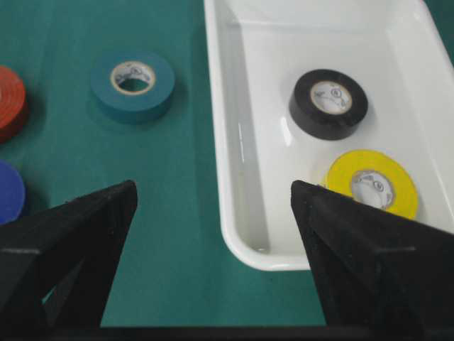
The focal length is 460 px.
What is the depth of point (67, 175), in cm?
35.2
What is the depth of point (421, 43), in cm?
43.5
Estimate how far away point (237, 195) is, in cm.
34.5
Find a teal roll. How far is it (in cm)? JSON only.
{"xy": [142, 106], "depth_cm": 37.3}
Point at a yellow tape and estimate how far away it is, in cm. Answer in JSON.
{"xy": [353, 168], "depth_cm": 36.5}
